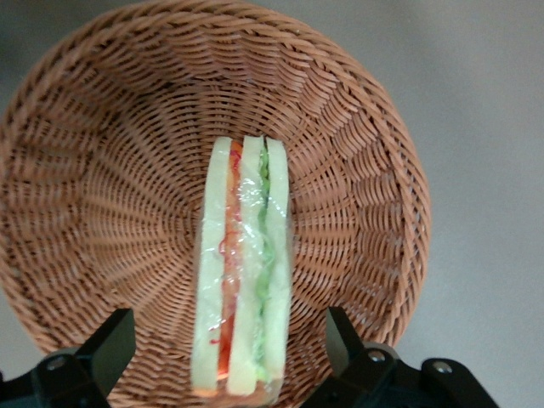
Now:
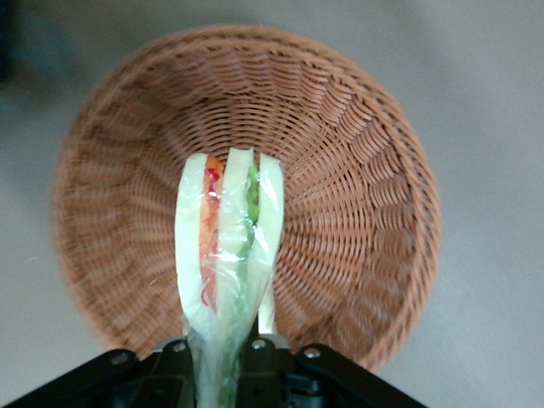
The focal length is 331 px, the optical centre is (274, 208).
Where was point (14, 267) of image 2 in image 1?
out of view
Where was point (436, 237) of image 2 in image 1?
[425, 240]
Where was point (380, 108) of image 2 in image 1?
[368, 99]
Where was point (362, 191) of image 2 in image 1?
[345, 189]
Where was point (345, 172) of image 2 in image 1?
[327, 169]
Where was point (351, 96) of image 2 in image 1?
[336, 84]
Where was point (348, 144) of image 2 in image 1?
[331, 137]
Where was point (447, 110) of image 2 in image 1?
[435, 102]
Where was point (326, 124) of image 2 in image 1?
[307, 115]
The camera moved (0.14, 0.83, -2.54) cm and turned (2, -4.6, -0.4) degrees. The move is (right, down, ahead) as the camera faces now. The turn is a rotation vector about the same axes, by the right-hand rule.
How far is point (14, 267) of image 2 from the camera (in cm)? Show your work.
In image 1: out of view, so can't triangulate
Estimated depth ≈ 34.1 cm
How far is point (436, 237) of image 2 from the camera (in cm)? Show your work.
In image 1: (425, 240)
Lens distortion: small
Without the rotation = (425, 240) rotated by (-2, 4.6, 0.4) degrees = (459, 254)
Parallax in x = 459 − 436 = 23 px
Pixels from centre = 459 − 274 = 185 px
Depth = (focal length × move right − pixels from centre × move ahead) / parallax = (331 × 0.14 − 185 × (-2.54)) / 23 = (46.34 − (-469.9)) / 23 = 516.24 / 23 = 22.4 cm
